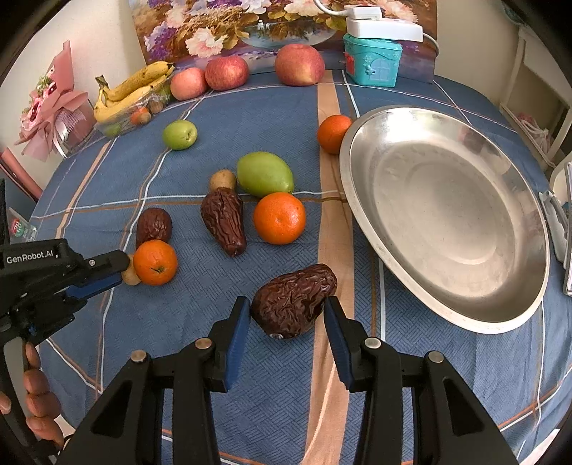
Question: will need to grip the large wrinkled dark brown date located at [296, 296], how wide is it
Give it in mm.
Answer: That'd be about 34 mm.

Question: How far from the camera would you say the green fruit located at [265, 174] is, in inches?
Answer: Roughly 6.0 in from the viewpoint.

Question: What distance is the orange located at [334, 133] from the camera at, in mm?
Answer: Approximately 166 mm.

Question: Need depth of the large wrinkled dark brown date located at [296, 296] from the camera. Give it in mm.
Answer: Looks like 113 mm.

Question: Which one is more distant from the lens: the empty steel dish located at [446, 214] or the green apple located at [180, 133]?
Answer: The green apple is more distant.

